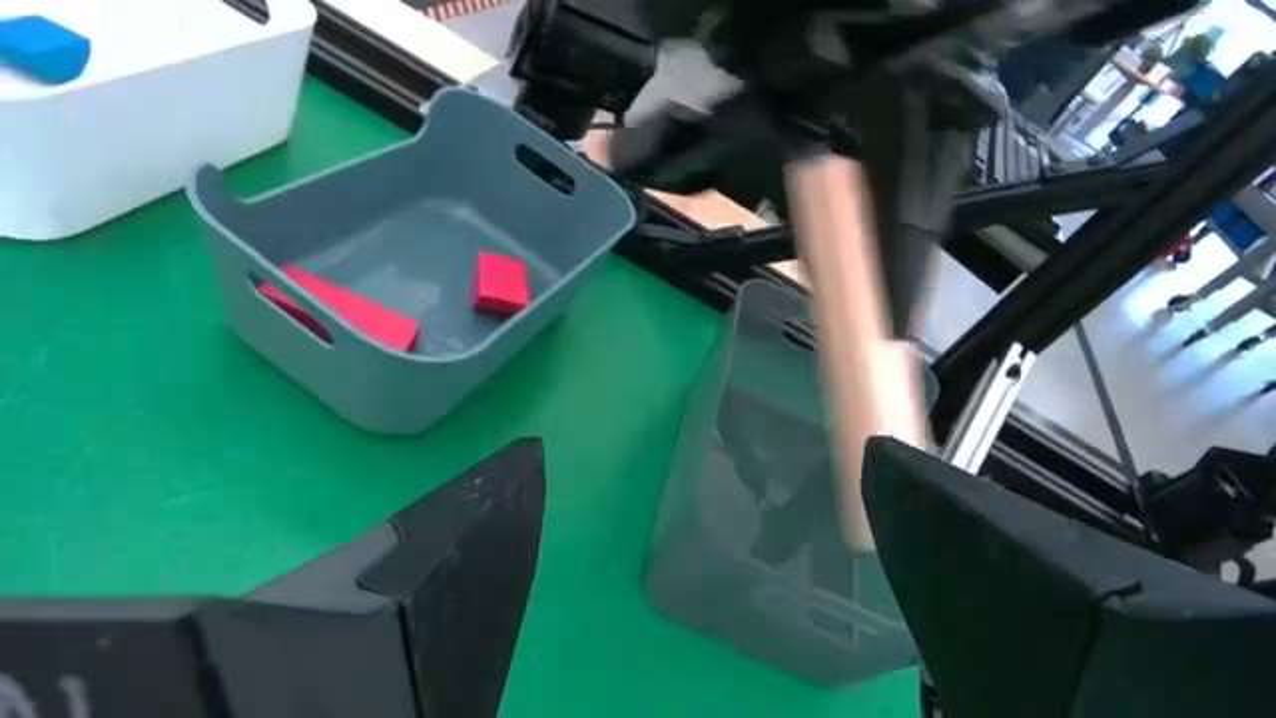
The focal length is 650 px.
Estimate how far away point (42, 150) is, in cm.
26.1
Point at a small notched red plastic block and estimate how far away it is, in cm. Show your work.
Position in the image: (503, 290)
Edge pixels: (474, 281), (530, 288)
Size in pixels = sqrt((530 - 474)^2 + (288 - 281)^2) = 56 px
Actual size ≈ 3.2 cm
Depth = focal length * actual size / size in pixels = 650 * 3.2 / 56 = 37.1 cm
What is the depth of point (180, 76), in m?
0.30
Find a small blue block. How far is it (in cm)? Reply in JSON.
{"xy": [42, 48], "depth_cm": 33.4}
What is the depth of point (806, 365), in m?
0.41
